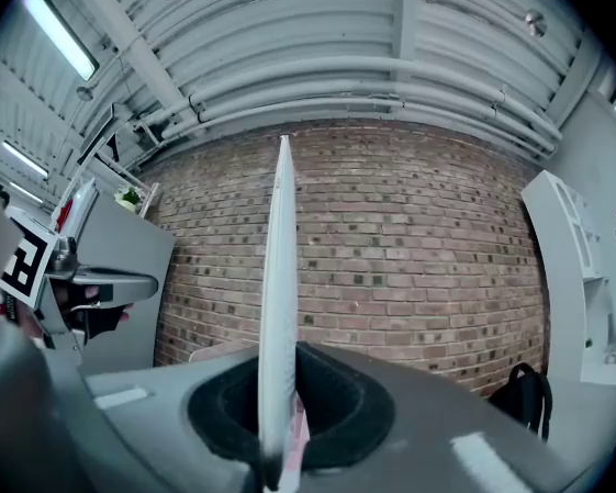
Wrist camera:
How far is point column 169, row 139 from where the picture was taken (centimeters)? Answer: 111.4
So how far away from us is point column 403, row 353 in this picture (centimeters)? Answer: 54.3
distance camera point column 298, row 112
In centimeters, please. Answer: 113.6
Can you tell how far point column 211, row 170 is from the camera (centimeters)? Answer: 106.8
